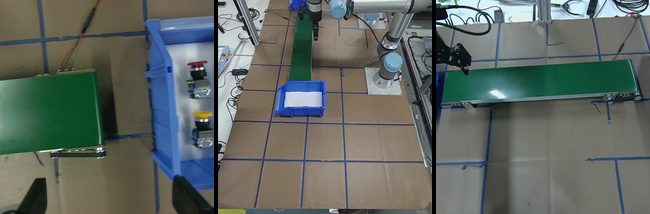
Q: Robot, is the red button @ [197, 75] under 56 cm from your finger tips? Return a boolean.
A: True
